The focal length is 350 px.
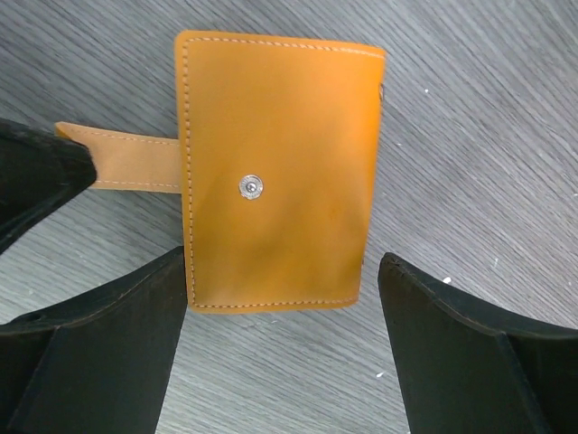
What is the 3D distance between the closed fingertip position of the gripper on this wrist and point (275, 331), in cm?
4.4

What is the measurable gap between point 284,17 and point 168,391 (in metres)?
0.174

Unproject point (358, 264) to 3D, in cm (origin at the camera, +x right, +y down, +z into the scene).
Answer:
(2.8, 2.0, 14.9)

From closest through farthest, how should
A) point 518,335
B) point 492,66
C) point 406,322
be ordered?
point 518,335, point 406,322, point 492,66

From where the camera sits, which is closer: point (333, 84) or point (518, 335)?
point (518, 335)

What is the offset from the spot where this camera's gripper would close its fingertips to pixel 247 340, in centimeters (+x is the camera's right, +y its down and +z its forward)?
(-1.8, 4.1, 2.0)

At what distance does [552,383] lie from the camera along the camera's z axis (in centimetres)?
5.5

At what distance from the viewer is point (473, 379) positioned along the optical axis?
7.4cm

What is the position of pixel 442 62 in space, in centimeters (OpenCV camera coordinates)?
(6.6, -6.7, 15.3)

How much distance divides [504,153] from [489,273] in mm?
63

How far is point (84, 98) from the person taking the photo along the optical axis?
0.129 m

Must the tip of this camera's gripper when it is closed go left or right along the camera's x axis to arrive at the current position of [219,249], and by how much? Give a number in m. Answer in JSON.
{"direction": "left", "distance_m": 0.024}

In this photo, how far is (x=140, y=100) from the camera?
133 millimetres

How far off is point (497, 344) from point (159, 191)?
119mm

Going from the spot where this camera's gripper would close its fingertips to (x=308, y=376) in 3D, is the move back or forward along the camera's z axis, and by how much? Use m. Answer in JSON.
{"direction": "forward", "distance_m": 0.033}

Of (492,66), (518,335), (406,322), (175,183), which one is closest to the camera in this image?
(518,335)

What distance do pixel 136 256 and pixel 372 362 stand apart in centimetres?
13.0

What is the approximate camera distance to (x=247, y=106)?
0.124 meters

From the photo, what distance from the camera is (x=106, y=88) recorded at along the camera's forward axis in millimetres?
130

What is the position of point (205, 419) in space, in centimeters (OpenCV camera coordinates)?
(-4.3, 10.2, 17.7)

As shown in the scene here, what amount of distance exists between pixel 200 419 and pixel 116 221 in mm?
108

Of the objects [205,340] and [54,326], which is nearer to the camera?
[54,326]

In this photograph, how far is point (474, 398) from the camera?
2.90 inches

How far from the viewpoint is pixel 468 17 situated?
149 mm

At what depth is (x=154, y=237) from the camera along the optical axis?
0.485 ft

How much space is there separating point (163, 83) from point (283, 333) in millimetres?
122

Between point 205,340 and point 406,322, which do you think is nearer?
point 406,322
